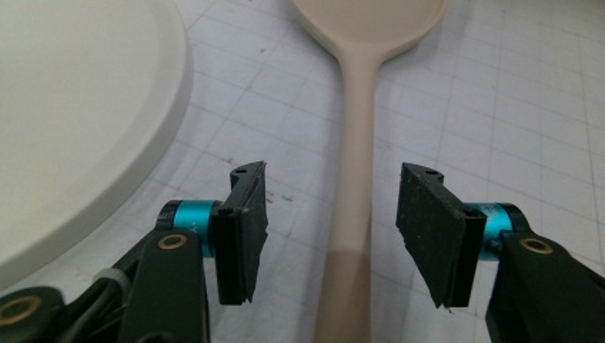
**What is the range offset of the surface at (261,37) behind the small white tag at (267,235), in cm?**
not in this picture

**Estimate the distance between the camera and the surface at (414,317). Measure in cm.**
10.8

